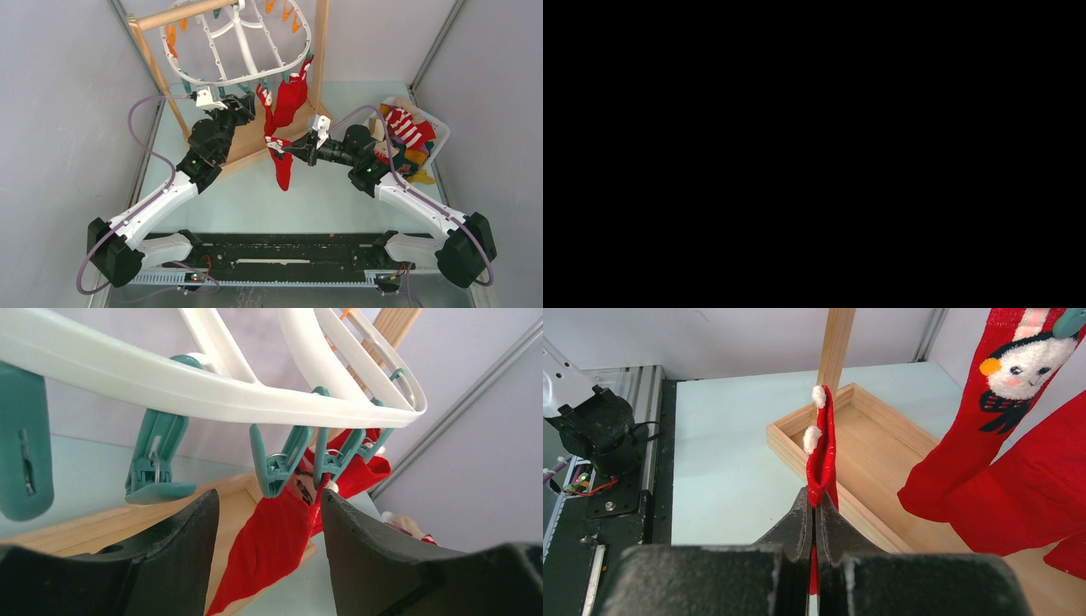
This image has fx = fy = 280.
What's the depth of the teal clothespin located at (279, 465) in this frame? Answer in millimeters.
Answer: It's 149 mm away.
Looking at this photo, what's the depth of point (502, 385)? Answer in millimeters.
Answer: Around 696 mm.
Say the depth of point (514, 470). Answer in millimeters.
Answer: Its depth is about 647 mm.
